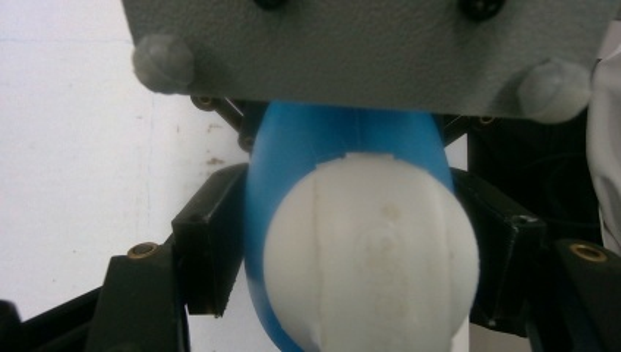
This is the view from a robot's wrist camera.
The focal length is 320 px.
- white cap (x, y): (371, 254)
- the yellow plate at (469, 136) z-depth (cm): Not in this picture
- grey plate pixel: (365, 50)
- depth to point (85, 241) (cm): 29.4
